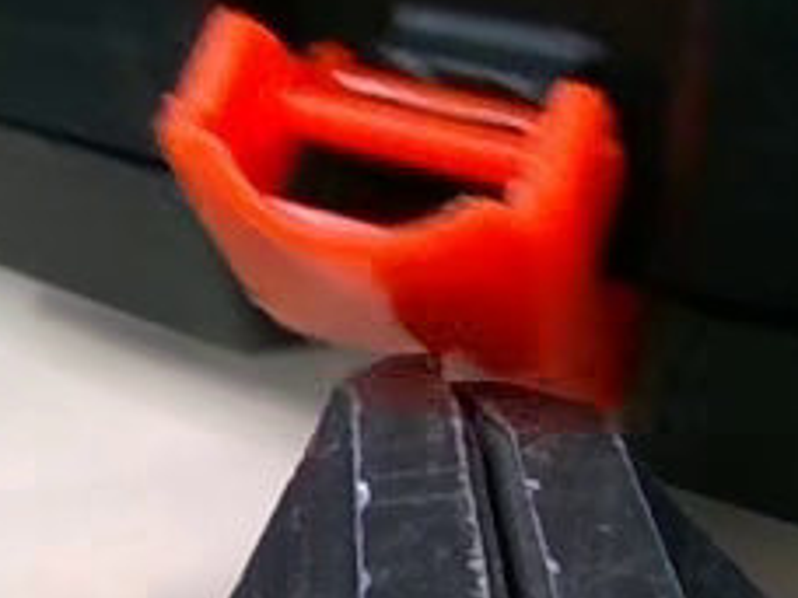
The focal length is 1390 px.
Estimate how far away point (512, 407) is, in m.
0.09
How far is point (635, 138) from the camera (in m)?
0.09
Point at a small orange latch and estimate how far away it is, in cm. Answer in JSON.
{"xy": [467, 257], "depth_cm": 8.2}
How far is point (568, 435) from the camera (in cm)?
8.4
